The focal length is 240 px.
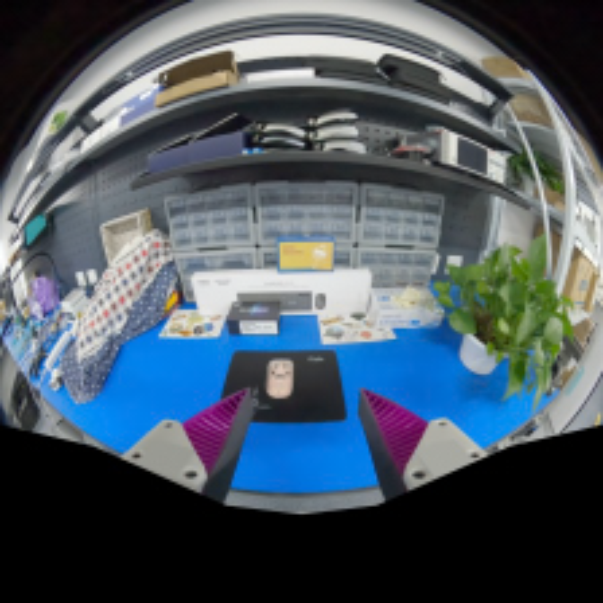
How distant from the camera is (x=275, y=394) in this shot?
1.503 ft

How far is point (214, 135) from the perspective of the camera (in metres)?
0.48

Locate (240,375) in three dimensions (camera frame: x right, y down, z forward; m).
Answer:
(-0.142, 0.173, 0.516)

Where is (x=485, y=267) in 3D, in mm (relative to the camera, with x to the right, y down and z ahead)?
(493, -88, 482)

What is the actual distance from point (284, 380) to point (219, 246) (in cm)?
44.7

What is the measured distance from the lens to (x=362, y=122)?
599 mm

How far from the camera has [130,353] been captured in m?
0.56

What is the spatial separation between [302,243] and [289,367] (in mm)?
316

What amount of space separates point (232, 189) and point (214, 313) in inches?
15.24

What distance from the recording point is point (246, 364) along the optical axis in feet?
1.79

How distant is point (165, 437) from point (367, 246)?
0.69 meters

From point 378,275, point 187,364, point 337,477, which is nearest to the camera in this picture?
point 337,477

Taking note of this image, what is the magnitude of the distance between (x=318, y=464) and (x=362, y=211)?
626 mm

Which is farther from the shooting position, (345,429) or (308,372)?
(308,372)

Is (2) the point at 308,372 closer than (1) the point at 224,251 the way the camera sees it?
Yes

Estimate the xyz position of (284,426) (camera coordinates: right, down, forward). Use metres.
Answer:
(-0.035, 0.242, 0.406)

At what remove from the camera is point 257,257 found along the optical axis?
69.5cm

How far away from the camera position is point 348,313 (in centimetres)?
72.1

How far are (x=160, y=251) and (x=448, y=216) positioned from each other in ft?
3.61

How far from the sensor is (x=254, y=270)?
0.68 m

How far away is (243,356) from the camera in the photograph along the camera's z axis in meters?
0.57

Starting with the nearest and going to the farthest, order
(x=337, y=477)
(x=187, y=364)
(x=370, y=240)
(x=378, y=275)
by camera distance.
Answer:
(x=337, y=477), (x=187, y=364), (x=370, y=240), (x=378, y=275)
